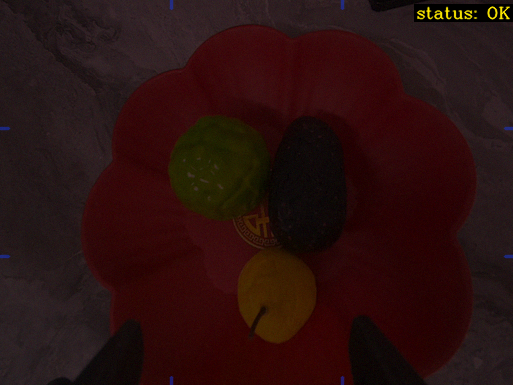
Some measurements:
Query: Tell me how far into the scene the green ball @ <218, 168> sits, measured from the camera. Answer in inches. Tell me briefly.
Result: Roughly 7.7 in.
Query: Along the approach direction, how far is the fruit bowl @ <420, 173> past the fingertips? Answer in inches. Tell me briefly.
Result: The fruit bowl @ <420, 173>: 4.6 in.
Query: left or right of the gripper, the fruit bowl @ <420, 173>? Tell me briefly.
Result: The fruit bowl @ <420, 173>? right.
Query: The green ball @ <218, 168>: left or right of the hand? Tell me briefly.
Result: The green ball @ <218, 168>? left.
